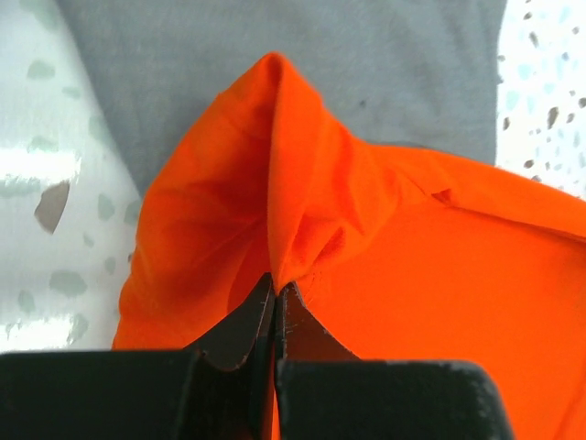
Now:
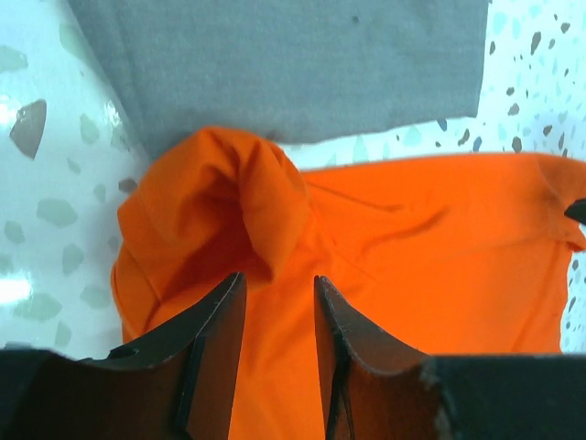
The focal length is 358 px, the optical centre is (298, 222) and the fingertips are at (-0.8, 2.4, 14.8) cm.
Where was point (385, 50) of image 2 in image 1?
[392, 131]
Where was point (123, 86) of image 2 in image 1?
[136, 170]
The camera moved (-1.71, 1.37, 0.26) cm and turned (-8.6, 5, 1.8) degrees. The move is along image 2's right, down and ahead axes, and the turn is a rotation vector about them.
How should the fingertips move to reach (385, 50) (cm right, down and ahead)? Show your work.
Same point in image 1: (392, 131)
Lens distortion: small
Without the rotation = (392, 131) rotated by (8.6, -5, -1.8) degrees = (359, 71)
Shift in x = 359 - 385 = -26 px
Pixels from centre = 359 - 298 = 61 px
Depth = (focal length * move right - pixels from centre * move ahead) / shift = (358 * (-1.71) - 61 * 0.26) / (-26) = (-612.18 - 15.86) / (-26) = -628.04 / (-26) = 24.2 cm
Right of the camera = (x - centre x) * depth / focal length = (385 - 298) * 24.2 / 358 = 5.9 cm
Down from the camera = (y - centre y) * depth / focal length = (50 - 222) * 24.2 / 358 = -11.6 cm
From the fingertips = (right, down, depth) - fingertips = (5.9, -11.6, 24.2) - (-0.8, 2.4, 14.8) = (6.7, -14.0, 9.4) cm
Between the fingers? no
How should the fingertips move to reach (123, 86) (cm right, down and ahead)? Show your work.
Same point in image 1: (136, 170)
Lens distortion: small
Without the rotation = (136, 170) rotated by (8.6, -5, -1.8) degrees = (88, 116)
Shift in x = 88 - 123 = -35 px
Pixels from centre = 88 - 298 = -210 px
Depth = (focal length * move right - pixels from centre * move ahead) / shift = (358 * (-1.71) - (-210) * 0.26) / (-35) = (-612.18 - (-54.6)) / (-35) = -557.58 / (-35) = 15.9 cm
Right of the camera = (x - centre x) * depth / focal length = (123 - 298) * 15.9 / 358 = -7.8 cm
Down from the camera = (y - centre y) * depth / focal length = (86 - 222) * 15.9 / 358 = -6.0 cm
From the fingertips = (right, down, depth) - fingertips = (-7.8, -6.0, 15.9) - (-0.8, 2.4, 14.8) = (-7.0, -8.4, 1.1) cm
Between the fingers? no
